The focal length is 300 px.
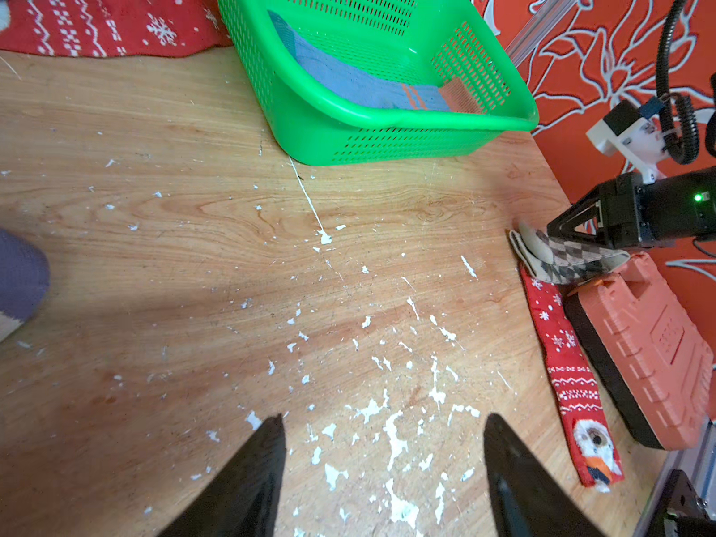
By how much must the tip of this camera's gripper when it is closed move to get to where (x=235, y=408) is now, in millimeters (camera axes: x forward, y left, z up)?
(89, 79, -29)

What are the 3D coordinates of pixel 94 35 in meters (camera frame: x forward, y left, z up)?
(0.227, 0.188, 0.157)

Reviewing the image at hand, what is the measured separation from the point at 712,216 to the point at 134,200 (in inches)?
17.84

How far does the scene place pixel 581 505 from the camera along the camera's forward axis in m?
0.273

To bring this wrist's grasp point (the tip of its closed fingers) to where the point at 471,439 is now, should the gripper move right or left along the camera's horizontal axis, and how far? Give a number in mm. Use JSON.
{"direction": "right", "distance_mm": 88}

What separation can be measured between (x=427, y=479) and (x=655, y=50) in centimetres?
72.6

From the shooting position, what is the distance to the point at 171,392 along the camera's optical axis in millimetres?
175

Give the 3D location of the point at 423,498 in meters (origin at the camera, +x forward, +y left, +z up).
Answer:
(0.212, -0.047, -0.151)

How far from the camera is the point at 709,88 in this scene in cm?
42.8

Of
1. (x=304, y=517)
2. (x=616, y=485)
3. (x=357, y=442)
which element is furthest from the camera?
(x=616, y=485)

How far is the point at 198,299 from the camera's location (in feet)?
0.655

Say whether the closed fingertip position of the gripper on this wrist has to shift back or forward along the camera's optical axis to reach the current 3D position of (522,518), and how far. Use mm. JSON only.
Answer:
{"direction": "back", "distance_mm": 27}

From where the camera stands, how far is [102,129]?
21.4 cm

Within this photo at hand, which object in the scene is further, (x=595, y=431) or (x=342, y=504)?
(x=595, y=431)

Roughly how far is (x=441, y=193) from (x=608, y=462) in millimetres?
320

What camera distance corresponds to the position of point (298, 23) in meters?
0.352

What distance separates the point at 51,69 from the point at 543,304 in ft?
1.613

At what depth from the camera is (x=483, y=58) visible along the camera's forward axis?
41.5 cm

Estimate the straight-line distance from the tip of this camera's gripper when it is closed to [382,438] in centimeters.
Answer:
13.7

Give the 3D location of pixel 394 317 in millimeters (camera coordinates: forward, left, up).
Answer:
(262, -32, -39)

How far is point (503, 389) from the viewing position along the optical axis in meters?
0.286

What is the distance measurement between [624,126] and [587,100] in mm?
395

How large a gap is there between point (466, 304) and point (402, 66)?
13.58 inches

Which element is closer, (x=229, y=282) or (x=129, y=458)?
(x=129, y=458)

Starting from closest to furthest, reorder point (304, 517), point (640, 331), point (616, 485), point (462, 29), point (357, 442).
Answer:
point (304, 517) < point (357, 442) < point (616, 485) < point (640, 331) < point (462, 29)

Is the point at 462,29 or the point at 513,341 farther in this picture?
the point at 462,29

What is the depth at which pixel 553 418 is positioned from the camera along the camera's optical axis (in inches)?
11.92
